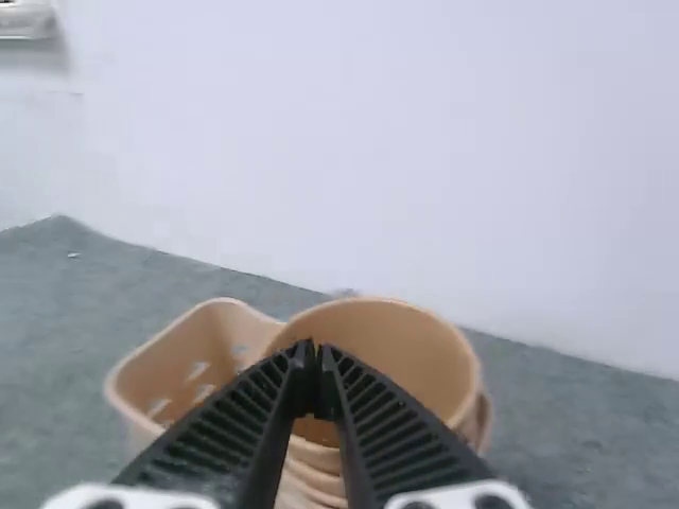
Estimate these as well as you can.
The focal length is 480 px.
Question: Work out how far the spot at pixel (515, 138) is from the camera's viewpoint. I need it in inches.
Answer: Somewhere near 15 inches.

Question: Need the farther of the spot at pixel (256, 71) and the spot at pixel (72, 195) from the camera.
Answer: Farther: the spot at pixel (72, 195)

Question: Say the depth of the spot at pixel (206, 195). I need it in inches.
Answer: Approximately 22 inches.

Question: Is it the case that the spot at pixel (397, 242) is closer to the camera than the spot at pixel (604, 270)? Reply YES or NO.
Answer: NO

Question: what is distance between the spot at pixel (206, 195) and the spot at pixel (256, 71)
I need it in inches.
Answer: Straight line: 7 inches.

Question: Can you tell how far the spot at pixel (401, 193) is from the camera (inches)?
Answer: Roughly 18 inches from the viewpoint.

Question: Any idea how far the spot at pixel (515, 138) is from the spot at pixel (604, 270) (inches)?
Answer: Around 5 inches.

